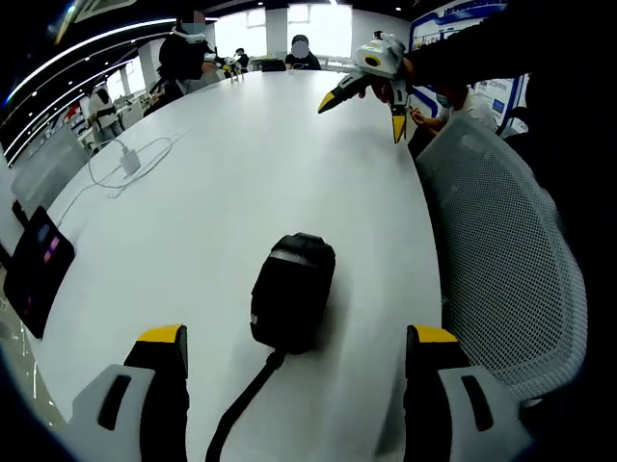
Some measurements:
From where this photo was taken, how far away is pixel (386, 136)? Answer in centimeters. Digits only.
=> 43.8
Find the distance between pixel (213, 391) and the camera. Answer in centimeters. Digits only.
=> 13.0
If I'm looking through this camera, how far away is pixel (320, 110)? Answer in centimeters. Digits only.
=> 33.7
If you measured straight from pixel (213, 391) to pixel (239, 90) with a ruler, what would you get? Answer in centimeters. Digits only.
=> 109.1
Measure pixel (185, 163) to pixel (386, 136), straight line. Answer in centimeters. Digits only.
=> 46.6
How much distance separates the camera from pixel (239, 90)? Answer in centimeters. Digits only.
=> 78.3
How much more depth does pixel (291, 99) have than pixel (154, 298)? Answer in centimeters. Digits only.
=> 44.1
Compute the norm of the vector from pixel (320, 110) to pixel (154, 298). Answer in centimeters. Digits only.
=> 40.3
